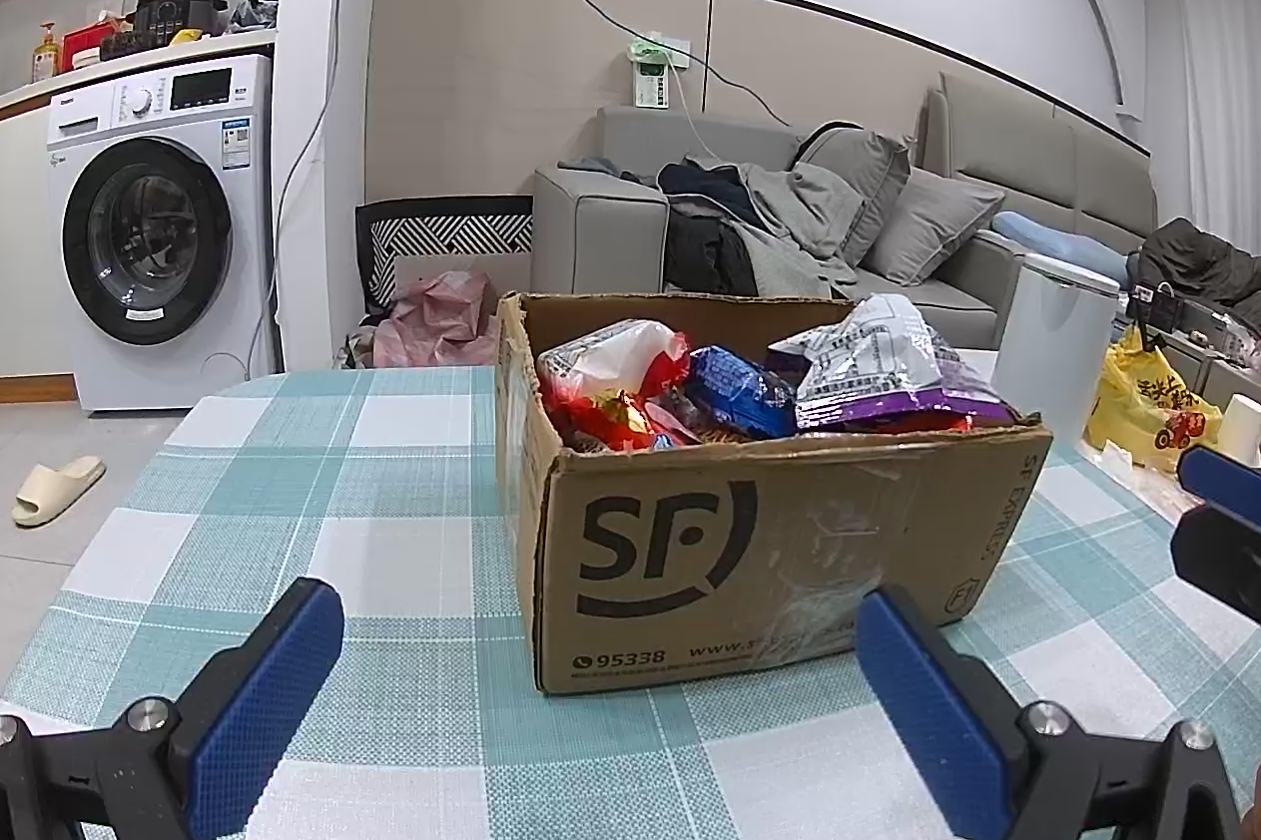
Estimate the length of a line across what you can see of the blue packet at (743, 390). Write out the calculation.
True size ≈ 3.3 cm
Edges: (726, 423), (757, 366)
Size in the image = √((757 − 726)² + (423 − 366)²) = 65 px
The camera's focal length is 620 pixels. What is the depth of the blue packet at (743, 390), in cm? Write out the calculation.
Depth = focal length × true size / size in the image = 620 × 3.3 / 65 = 31.5 cm
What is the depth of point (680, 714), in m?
0.267
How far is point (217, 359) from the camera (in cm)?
178.7
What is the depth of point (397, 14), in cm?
209.4
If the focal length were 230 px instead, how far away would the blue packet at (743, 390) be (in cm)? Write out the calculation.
Depth = focal length × true size / size in the image = 230 × 3.3 / 65 = 11.7 cm
